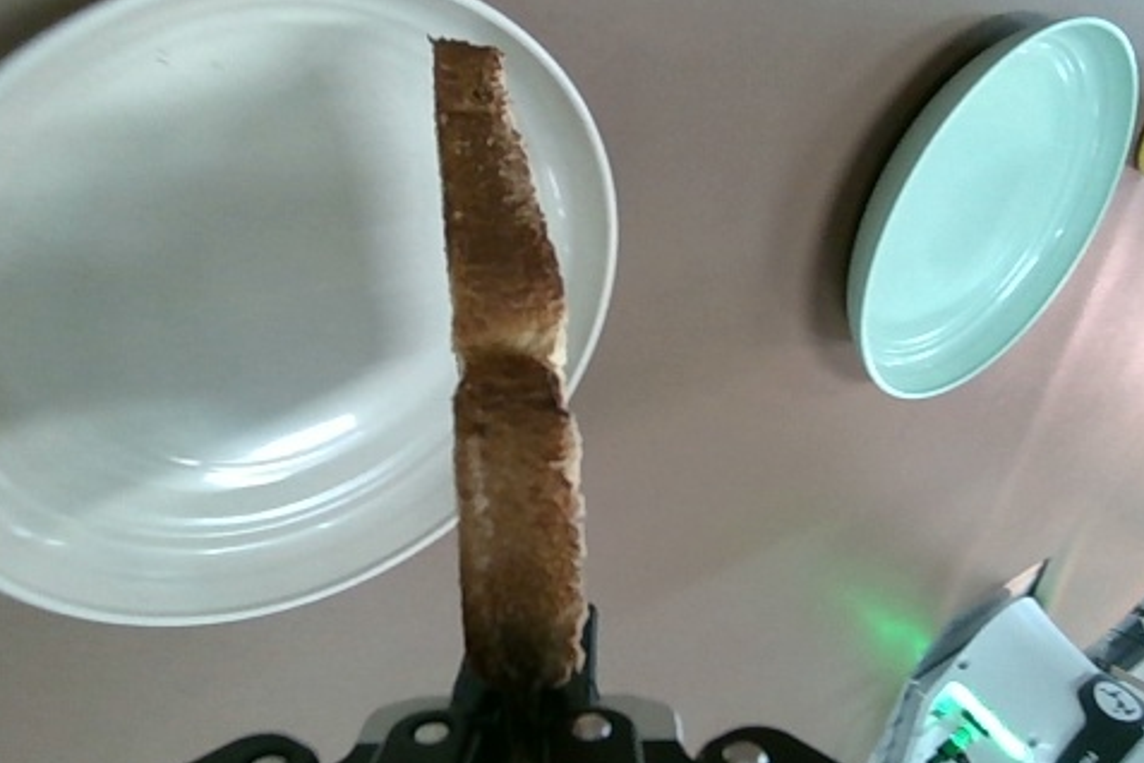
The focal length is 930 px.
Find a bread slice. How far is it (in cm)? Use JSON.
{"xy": [516, 430], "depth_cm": 12.0}
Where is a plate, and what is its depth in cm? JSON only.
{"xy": [152, 363], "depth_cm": 24.4}
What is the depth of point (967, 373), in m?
0.508
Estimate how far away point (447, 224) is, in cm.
14.1
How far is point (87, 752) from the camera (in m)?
0.309
